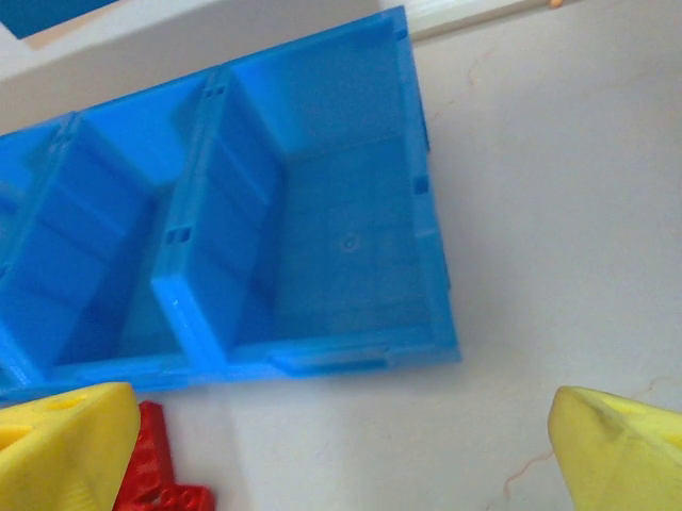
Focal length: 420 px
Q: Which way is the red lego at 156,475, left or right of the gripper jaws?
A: Left.
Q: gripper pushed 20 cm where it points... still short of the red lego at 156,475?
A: No.
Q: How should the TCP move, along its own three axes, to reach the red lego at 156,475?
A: Left: 12.6 cm / down: 18.6 cm / forward: 11.3 cm.
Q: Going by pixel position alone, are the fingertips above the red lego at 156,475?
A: Yes.
